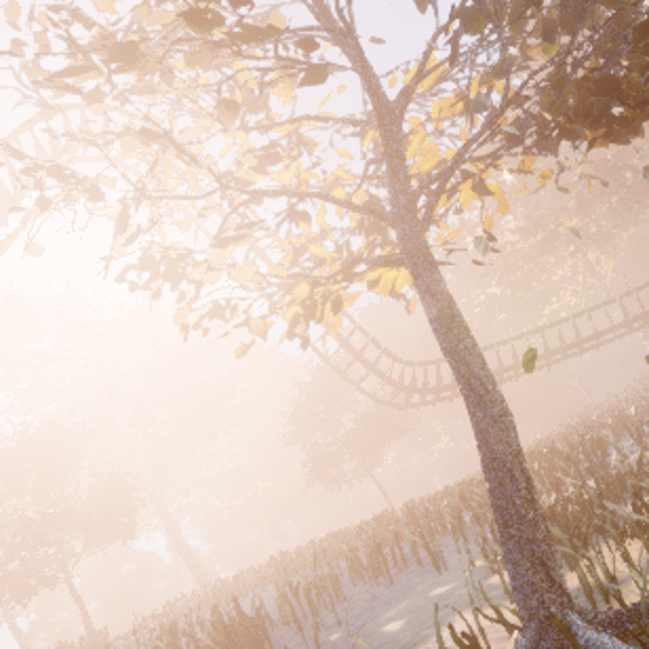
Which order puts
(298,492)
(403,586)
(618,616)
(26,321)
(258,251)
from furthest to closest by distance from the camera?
(298,492), (26,321), (258,251), (403,586), (618,616)

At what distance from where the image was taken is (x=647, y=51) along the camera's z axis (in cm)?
901

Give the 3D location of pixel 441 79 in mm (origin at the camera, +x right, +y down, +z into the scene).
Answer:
(2292, -4810, 13039)

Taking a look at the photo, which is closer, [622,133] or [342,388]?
[622,133]

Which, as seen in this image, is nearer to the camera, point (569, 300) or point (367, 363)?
point (367, 363)

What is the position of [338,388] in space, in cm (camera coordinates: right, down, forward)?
(90, 407, 4321)

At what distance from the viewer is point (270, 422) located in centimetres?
7200

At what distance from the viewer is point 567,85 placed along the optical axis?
9187 mm

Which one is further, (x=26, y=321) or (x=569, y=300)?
(x=569, y=300)

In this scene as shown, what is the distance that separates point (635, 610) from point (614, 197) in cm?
5308

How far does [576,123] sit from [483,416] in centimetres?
541

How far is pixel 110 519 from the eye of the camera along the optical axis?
3545 cm

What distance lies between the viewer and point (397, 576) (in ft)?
53.7

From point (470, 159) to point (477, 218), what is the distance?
44976 millimetres

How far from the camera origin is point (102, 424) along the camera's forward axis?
43334mm

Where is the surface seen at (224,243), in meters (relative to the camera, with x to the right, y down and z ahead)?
(-1.52, -1.25, 10.28)

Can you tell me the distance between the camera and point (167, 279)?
426 inches

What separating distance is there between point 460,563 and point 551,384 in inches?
2581

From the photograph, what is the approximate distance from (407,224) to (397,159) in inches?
39.3

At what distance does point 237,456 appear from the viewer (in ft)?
205

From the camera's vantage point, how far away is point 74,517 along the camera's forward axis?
34427 millimetres

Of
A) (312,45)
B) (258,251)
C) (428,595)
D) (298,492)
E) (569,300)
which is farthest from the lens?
(298,492)

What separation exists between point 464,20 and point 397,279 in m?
5.74
